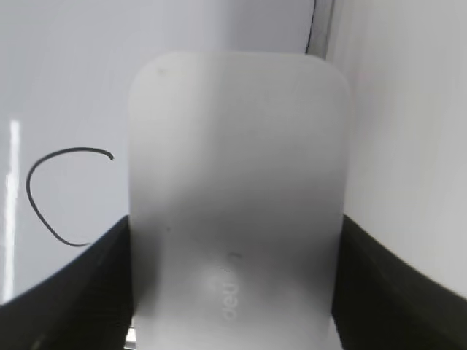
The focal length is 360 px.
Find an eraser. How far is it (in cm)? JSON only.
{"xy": [237, 181], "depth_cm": 9.8}
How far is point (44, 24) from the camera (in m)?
0.25
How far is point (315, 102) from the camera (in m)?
0.10
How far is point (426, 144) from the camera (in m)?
0.26
